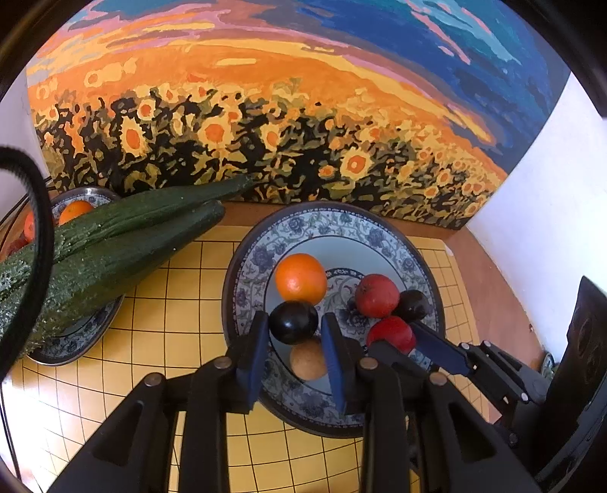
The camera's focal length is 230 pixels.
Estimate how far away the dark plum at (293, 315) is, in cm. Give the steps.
Physical span ≈ 2.3 cm
Endpoints: (293, 300), (293, 344)
Span in pixels = 344 − 300 = 44 px
Distance from the camera = focal length × physical span / span in pixels = 230 × 2.3 / 44 = 12.0 cm
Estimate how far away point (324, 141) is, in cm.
15.2
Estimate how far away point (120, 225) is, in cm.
10.3
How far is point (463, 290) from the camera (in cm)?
21.7
